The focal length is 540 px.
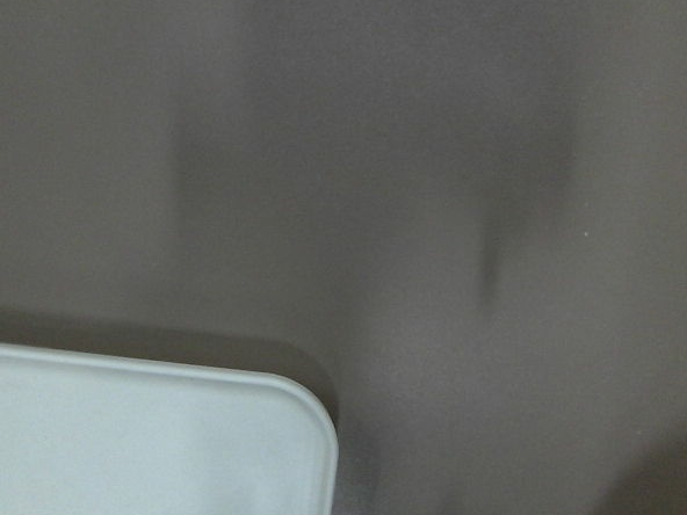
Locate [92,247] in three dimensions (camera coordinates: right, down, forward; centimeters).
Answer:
(-10.8, -0.4, 23.3)

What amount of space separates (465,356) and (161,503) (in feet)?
0.520

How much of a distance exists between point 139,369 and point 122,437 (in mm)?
38

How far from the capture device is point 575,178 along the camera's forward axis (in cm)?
22.2

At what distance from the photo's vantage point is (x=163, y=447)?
0.249 m

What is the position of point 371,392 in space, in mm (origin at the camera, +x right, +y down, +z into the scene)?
(13, 61, 244)

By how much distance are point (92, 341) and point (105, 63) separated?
0.120 meters

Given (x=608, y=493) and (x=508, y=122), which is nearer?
(x=508, y=122)

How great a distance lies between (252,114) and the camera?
0.220 meters

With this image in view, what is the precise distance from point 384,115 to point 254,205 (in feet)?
0.217

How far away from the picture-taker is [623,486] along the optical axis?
0.250m

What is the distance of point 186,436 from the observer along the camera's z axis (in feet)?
0.814

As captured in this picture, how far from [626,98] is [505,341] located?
0.371 ft

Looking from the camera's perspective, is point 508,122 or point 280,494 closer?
point 508,122

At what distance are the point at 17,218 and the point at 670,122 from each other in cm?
27.6

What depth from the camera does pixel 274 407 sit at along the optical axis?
0.244 m

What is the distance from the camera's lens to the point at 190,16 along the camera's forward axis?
0.699 feet

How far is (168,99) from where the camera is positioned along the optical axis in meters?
0.220

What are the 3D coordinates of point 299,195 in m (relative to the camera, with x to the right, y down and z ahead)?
(-0.018, -0.026, 0.226)

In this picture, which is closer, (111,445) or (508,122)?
(508,122)

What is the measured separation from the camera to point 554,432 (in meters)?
0.245
